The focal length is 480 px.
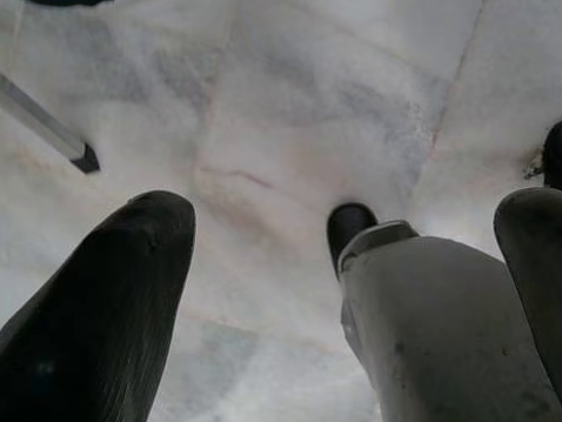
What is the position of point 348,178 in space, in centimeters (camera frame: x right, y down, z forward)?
(8.6, -4.2, 59.3)

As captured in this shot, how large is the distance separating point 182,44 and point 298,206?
0.811 feet

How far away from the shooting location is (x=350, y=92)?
1.895ft

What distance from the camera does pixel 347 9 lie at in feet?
1.848

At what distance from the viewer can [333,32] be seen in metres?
0.569

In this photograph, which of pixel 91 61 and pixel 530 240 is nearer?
pixel 530 240

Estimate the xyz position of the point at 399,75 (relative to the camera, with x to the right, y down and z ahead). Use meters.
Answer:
(0.146, -0.167, 0.569)

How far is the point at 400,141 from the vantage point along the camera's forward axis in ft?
1.904

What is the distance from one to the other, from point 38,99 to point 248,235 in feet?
1.035

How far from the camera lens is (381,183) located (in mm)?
590

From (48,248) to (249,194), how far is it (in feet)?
0.897

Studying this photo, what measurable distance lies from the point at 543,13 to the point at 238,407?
0.636 m

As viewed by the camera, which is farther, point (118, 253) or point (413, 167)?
point (413, 167)

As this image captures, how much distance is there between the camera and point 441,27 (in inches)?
21.85

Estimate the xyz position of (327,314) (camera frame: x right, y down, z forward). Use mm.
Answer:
(61, 134, 622)

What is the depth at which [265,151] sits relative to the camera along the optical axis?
599mm

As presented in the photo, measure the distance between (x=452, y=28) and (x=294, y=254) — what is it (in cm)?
34.2

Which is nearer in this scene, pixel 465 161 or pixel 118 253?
pixel 118 253

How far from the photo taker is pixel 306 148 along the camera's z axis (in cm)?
59.3

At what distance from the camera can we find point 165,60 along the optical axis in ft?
1.943

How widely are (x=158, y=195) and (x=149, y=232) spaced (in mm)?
18
